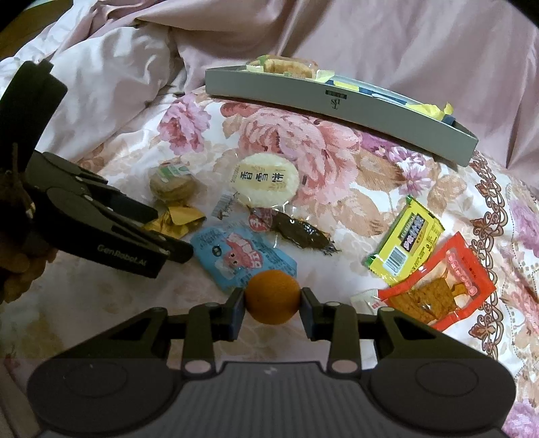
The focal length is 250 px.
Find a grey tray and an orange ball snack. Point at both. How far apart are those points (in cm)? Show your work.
Grey tray: at (337, 104), depth ≈ 23.5 cm
Orange ball snack: at (272, 296), depth ≈ 12.7 cm
Difference across the image ≈ 18.5 cm
Depth difference = 23.5 − 12.7 = 10.8 cm
Straight-line distance = √(difference across the image² + depth difference²) = √(18.5² + 10.8²) = 21.4 cm
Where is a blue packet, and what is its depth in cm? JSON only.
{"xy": [242, 256], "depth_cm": 20.2}
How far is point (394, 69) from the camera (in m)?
0.38
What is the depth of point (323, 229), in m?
0.23
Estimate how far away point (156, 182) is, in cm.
24.1
